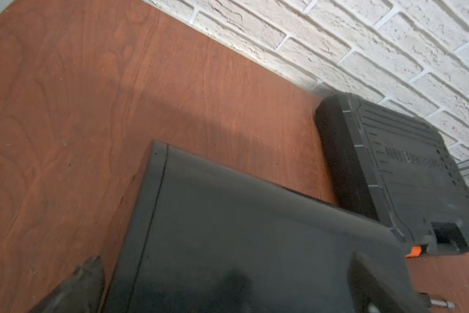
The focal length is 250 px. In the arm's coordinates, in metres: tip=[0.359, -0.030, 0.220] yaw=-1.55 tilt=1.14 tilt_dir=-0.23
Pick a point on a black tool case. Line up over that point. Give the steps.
Black tool case: at (399, 181)
Going straight down, the gripper lands at: (129, 289)
Gap right in the picture: about 0.394 m
Gap up in the picture: about 0.147 m
Picture right, in the arm's axes = (cos(yaw), sin(yaw)) = (cos(-1.55), sin(-1.55)) = (0.021, -1.000)
Picture up, in the arm's axes = (-sin(yaw), cos(yaw)) = (1.000, 0.021)
Move = gap right * picture right + gap up * picture up = 0.394 * (0.021, -1.000) + 0.147 * (1.000, 0.021) = (0.155, -0.391) m
Goal = tip + move = (0.359, -0.030) + (0.155, -0.391) = (0.514, -0.421) m
Length of the move = sqrt(0.155^2 + (-0.391)^2) = 0.421 m
Lined up before the move (within 0.02 m)? 0.421 >= 0.02, so no
